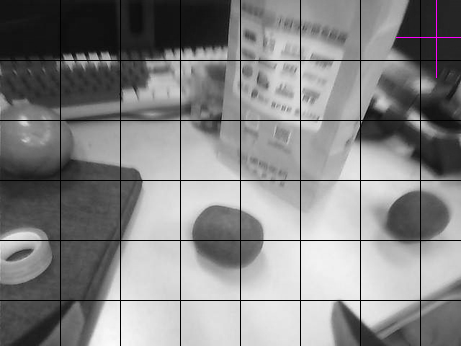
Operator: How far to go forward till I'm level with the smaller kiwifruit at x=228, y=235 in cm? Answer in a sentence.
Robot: The smaller kiwifruit at x=228, y=235 is 17 centimetres ahead.
